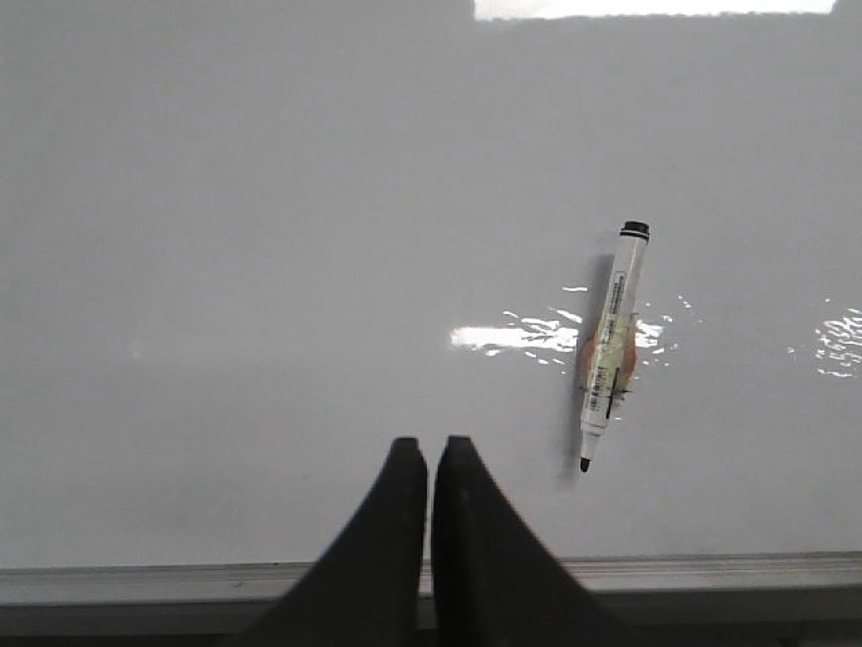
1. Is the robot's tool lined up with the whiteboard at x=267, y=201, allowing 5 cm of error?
no
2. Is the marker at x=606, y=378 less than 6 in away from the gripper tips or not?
no
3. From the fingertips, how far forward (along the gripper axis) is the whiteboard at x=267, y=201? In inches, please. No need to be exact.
11
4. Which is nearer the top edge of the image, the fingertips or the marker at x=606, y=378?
the marker at x=606, y=378
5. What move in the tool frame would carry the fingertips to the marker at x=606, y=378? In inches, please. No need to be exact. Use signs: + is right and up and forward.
[4, -4, 9]
